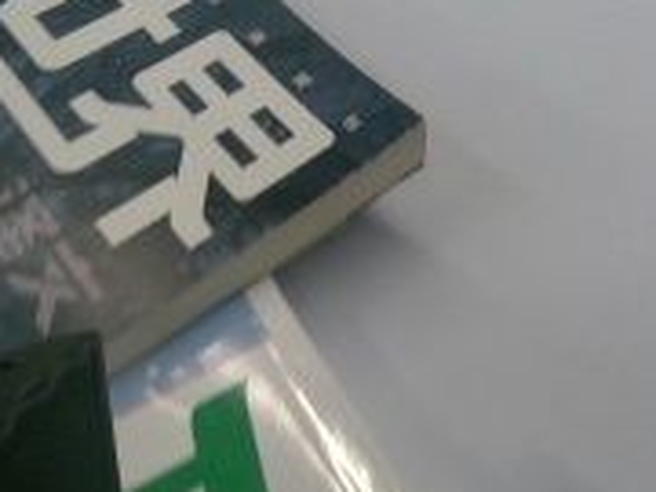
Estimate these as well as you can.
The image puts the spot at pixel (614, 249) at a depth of 0.157 m.
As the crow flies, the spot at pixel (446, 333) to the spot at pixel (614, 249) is 0.040 m.
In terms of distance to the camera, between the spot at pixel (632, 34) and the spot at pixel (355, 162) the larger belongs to the spot at pixel (632, 34).
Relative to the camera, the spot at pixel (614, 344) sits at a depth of 0.146 m.
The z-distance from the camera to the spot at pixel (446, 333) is 0.149 m.
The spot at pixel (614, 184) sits 0.167 m from the camera.
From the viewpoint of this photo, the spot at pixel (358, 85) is 0.153 m away.
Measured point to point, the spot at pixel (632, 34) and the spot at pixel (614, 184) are 0.048 m apart.
